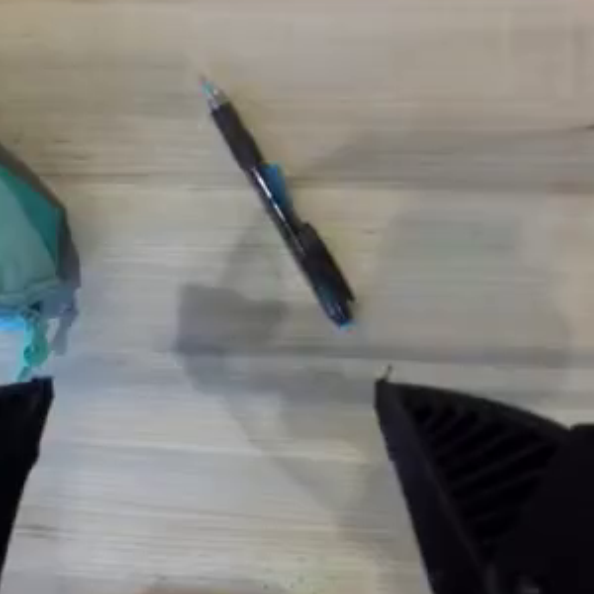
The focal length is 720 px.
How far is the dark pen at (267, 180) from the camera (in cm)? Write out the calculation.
Real size ≈ 14.2 cm
Opposite edges: (210, 81), (350, 321)
Size in the image = √((350 - 210)² + (321 - 81)²) = 278 px
Distance = focal length × real size / size in the image = 720 × 14.2 / 278 = 36.8 cm
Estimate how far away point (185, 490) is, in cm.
41.1
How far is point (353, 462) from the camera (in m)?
0.397
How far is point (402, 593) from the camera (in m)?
0.406
